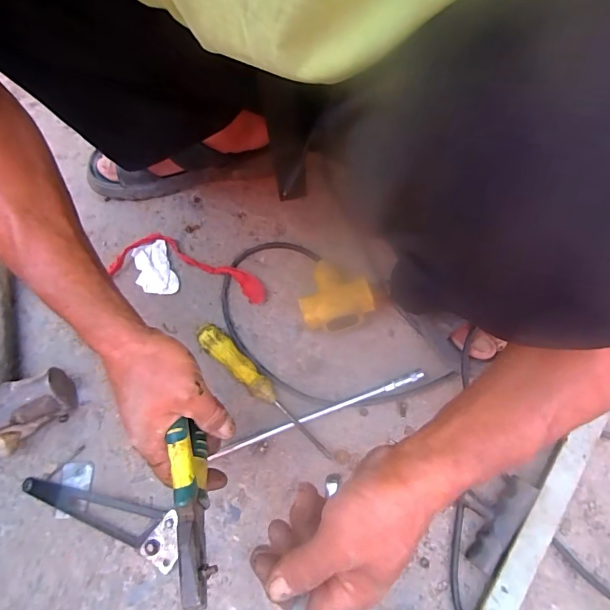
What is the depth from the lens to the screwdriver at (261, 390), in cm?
47.2
